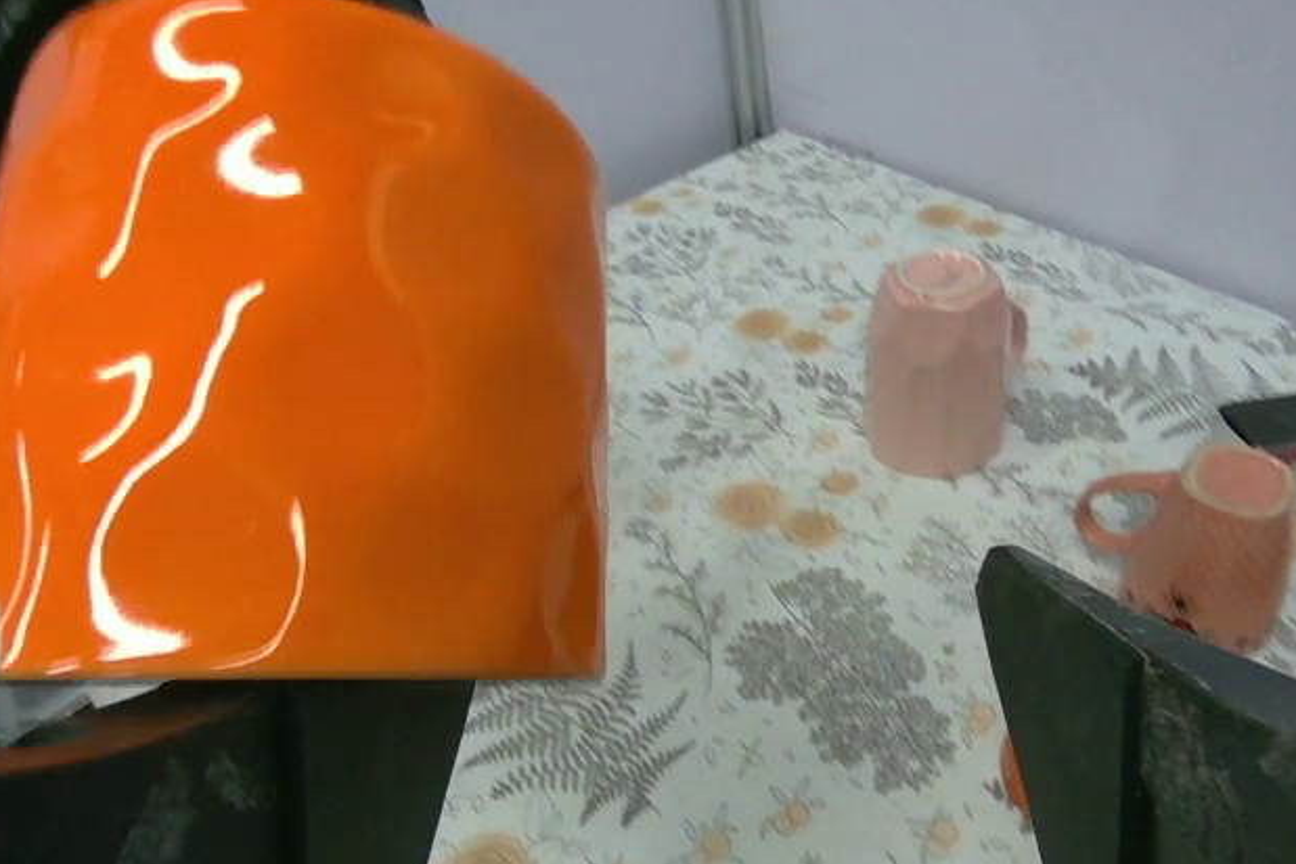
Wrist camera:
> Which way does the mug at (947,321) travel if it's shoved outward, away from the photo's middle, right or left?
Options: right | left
right
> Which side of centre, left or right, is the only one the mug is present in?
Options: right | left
right
